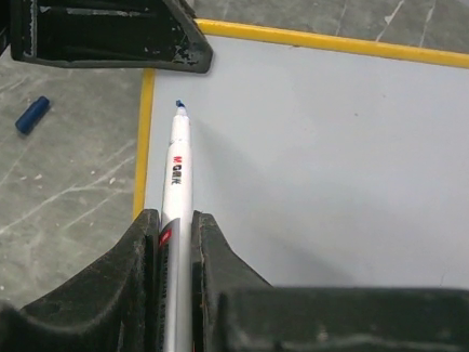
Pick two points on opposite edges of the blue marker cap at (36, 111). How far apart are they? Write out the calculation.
Real span ≈ 4.2 cm
Opposite edges: (19, 131), (47, 99)
Span in pixels = √((47 - 19)² + (131 - 99)²) = 43 px
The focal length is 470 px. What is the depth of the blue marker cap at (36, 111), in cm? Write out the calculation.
Depth = focal length × real span / span in pixels = 470 × 4.2 / 43 = 45.9 cm
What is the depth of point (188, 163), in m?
0.171
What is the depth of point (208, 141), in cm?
25.4
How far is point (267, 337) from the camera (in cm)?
3.3
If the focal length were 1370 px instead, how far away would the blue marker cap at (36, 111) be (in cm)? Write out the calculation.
Depth = focal length × real span / span in pixels = 1370 × 4.2 / 43 = 133.8 cm
